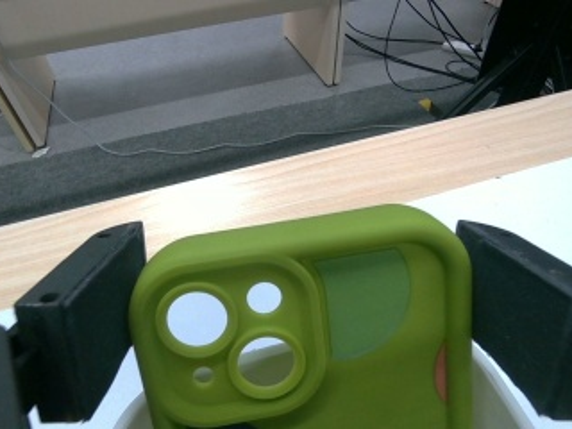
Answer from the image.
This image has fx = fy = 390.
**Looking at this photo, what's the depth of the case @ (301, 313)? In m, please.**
0.08

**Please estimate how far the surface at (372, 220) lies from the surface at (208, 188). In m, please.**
0.26

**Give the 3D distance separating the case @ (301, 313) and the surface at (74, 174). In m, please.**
1.46

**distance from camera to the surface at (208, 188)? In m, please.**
0.32

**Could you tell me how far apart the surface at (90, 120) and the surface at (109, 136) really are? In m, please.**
0.17

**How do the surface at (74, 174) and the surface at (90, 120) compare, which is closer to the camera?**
surface at (74, 174)

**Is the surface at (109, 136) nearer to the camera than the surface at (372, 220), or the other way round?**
surface at (372, 220)

